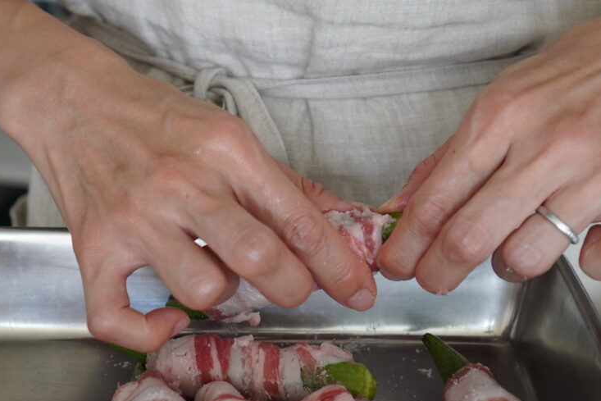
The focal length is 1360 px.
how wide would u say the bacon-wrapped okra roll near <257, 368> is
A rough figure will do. 2 cm
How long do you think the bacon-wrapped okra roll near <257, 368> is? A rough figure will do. 9 cm
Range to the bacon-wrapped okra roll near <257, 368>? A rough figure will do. 54 cm
